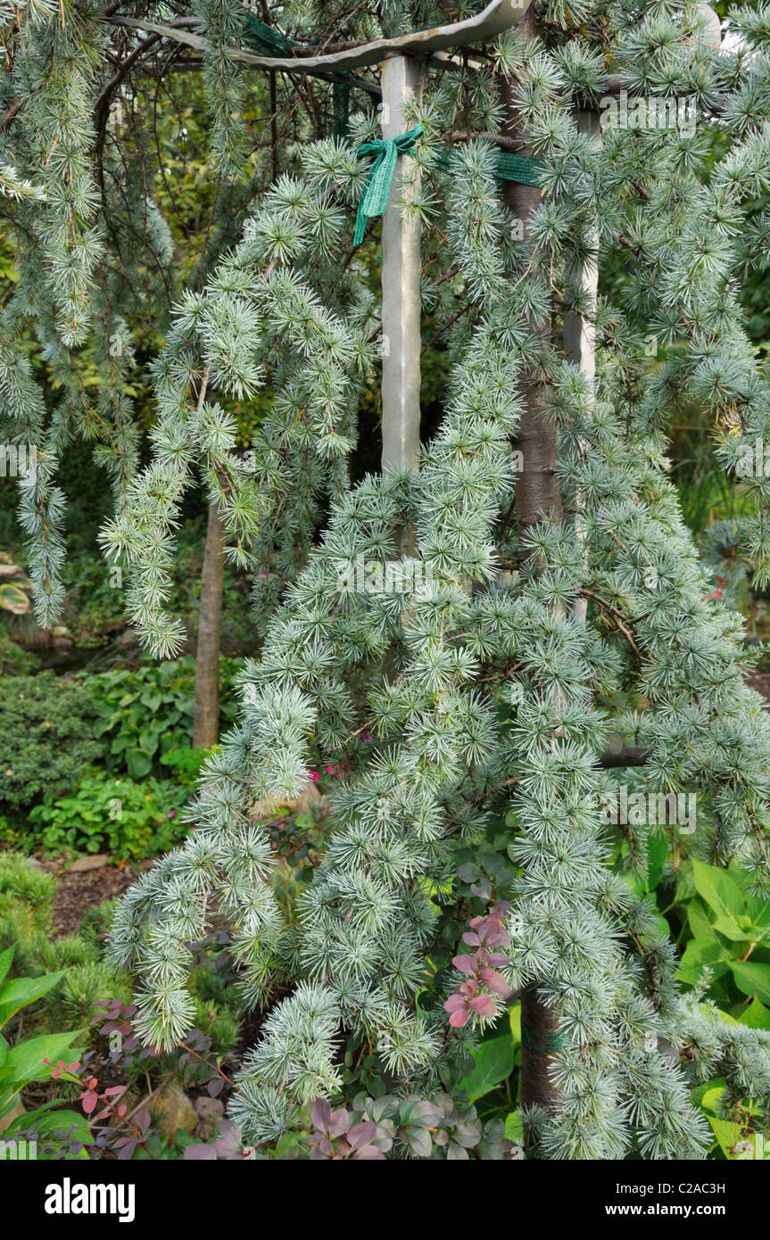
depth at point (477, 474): 114 cm.
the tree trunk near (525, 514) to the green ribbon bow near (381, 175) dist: 41 cm.
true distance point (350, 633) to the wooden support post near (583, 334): 48 cm.
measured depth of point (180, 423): 120 cm.
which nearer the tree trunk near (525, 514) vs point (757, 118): Point (757, 118).
